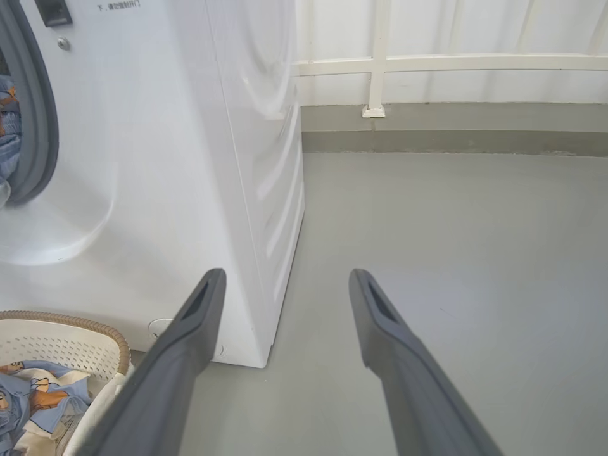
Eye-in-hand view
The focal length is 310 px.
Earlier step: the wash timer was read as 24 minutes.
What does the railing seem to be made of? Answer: Painted metal
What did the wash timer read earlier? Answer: The wash timer read 24 minutes.
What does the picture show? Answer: A gripper's two dark fingers reach over a grey floor beside a white front-loading washing machine, with a basket of fabric at the lower left and a white railing behind.
Please tell me the depth of the white railing @ 442,63 as seen from the camera. Answer: 902 mm
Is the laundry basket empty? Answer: No, there is patterned fabric in it.
